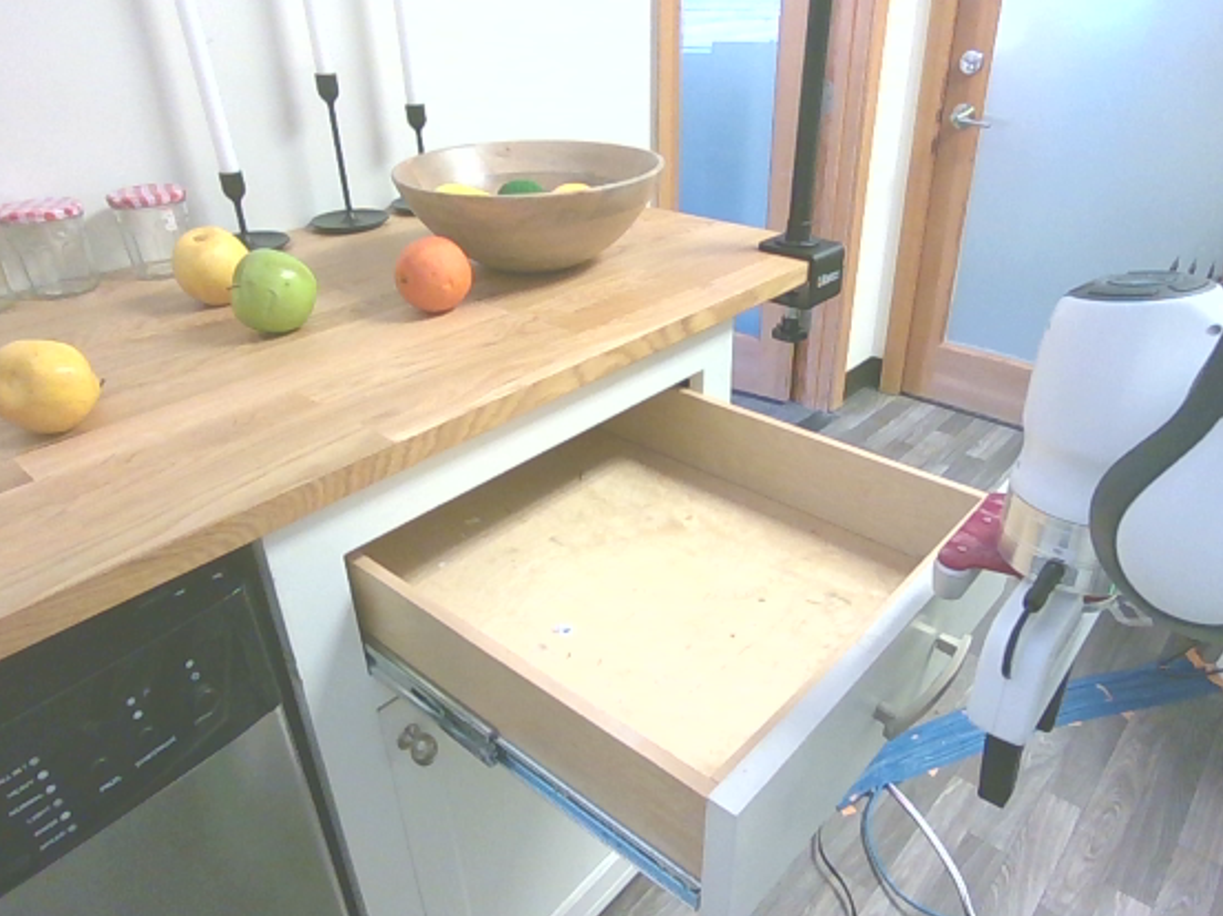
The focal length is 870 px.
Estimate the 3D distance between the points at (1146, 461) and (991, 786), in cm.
28.9
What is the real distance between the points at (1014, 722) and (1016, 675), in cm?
2.9
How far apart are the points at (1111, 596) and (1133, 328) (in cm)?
15.8
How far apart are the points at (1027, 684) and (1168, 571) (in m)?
0.13
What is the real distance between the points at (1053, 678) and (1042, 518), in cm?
9.3
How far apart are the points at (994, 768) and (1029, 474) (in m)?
0.20
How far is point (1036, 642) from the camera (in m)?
0.47
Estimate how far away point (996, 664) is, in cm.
48.5
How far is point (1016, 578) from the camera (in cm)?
54.0
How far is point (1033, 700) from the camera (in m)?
0.48
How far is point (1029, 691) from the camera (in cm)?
47.6
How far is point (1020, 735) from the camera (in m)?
0.49
